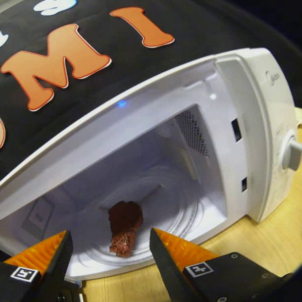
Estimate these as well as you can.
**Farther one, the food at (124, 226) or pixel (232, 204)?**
The food at (124, 226)

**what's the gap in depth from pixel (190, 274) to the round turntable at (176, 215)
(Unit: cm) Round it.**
Roughly 17 centimetres

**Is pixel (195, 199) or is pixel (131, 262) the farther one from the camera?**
Pixel (195, 199)

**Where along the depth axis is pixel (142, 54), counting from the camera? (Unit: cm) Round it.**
Roughly 48 centimetres

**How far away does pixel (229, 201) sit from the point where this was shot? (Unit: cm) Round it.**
Roughly 17 centimetres

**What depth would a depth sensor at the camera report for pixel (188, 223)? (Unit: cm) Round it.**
Roughly 21 centimetres

